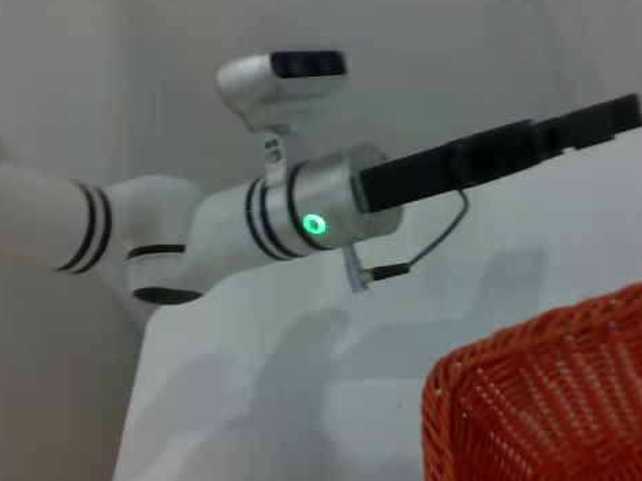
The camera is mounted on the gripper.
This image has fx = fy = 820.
For this image, determine the depth of point (x=129, y=223).
(1) 20.5 in
(2) 10.5 in
(3) 78.8 in
(4) 40.2 in
1
How far is point (x=466, y=74) from where the picture was taken?
(1) 34.8 in
(2) 50.4 in
1
For this image, determine the depth of point (x=370, y=189).
(1) 9.0 in
(2) 2.2 in
(3) 4.4 in
(4) 18.5 in
4
Camera distance of point (x=18, y=223)?
(1) 19.0 in
(2) 9.1 in
1
Estimate the distance from the camera to point (x=41, y=323).
(1) 18.2 in
(2) 38.1 in
(3) 26.3 in
2
What depth would a depth sensor at the camera report for point (x=551, y=51)?
(1) 3.8 in
(2) 16.4 in
(3) 34.1 in
(4) 7.9 in
3
How far does the camera sit from point (x=11, y=110)?
(1) 52.9 in
(2) 35.8 in
2
